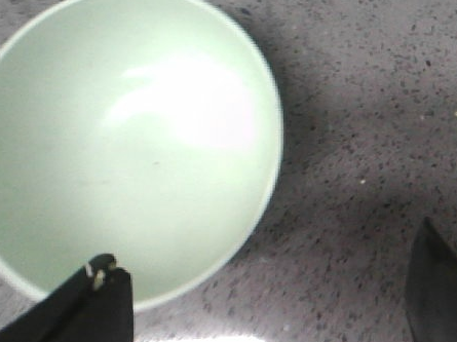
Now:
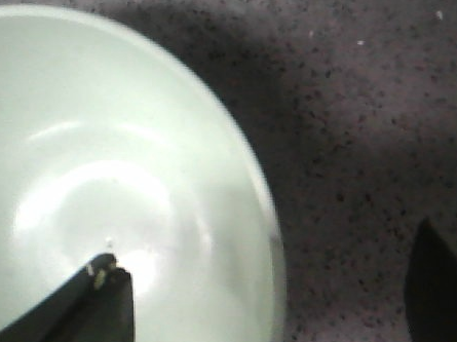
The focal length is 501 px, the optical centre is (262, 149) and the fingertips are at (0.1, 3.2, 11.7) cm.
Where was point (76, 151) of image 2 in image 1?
[141, 89]
